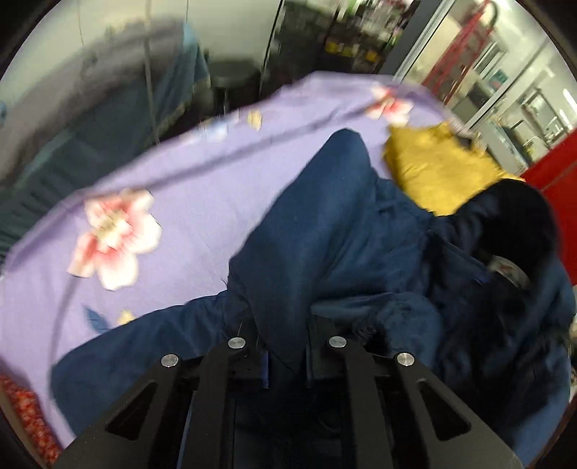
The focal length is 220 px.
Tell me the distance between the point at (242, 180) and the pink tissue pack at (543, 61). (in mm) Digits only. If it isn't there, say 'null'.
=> null
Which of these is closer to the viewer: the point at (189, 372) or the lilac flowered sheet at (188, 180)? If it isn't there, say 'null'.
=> point at (189, 372)
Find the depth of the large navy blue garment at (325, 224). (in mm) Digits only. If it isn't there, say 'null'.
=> 113
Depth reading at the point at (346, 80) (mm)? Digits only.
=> 422
